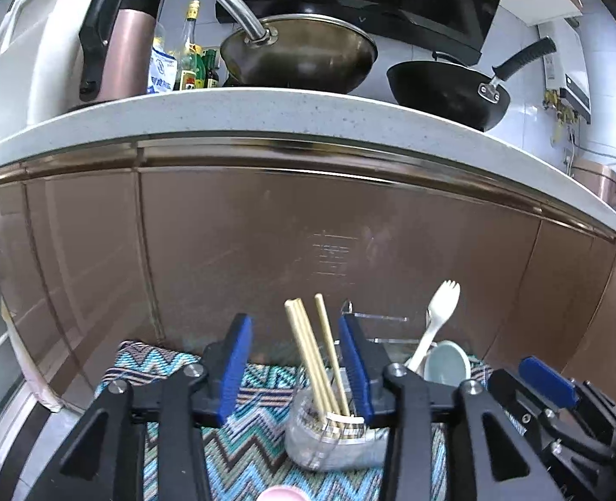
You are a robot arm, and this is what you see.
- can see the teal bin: no
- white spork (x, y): column 434, row 322
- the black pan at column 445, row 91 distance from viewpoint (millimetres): 412
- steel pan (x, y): column 299, row 56
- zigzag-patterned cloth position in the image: column 252, row 459
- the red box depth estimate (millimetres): no red box in view
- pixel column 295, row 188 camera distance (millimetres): 259
